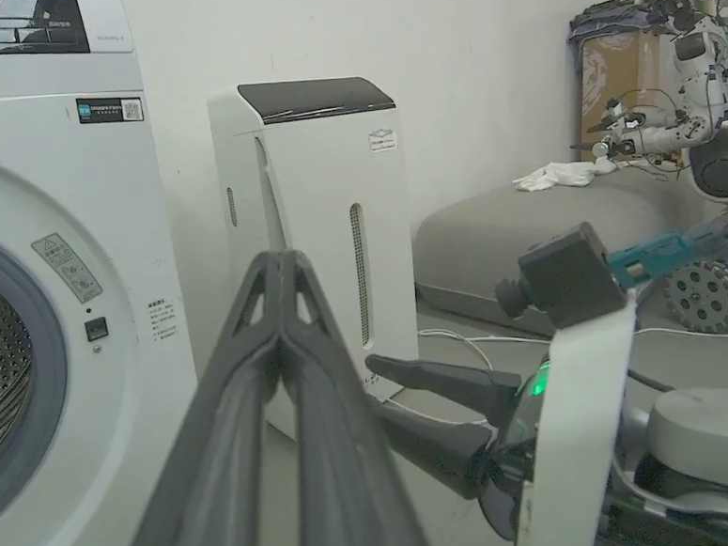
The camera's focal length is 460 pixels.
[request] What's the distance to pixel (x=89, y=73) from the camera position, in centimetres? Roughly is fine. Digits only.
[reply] 40
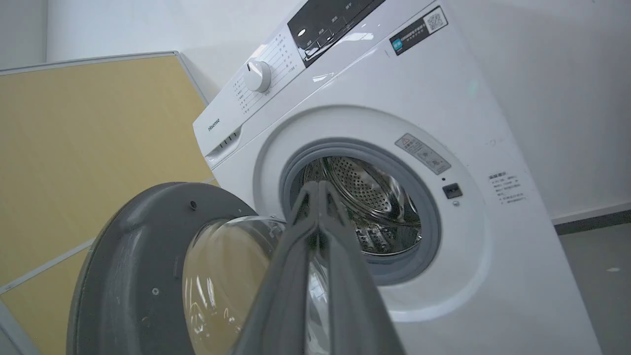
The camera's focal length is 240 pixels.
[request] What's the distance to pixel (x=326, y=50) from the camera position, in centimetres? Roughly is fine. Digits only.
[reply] 37
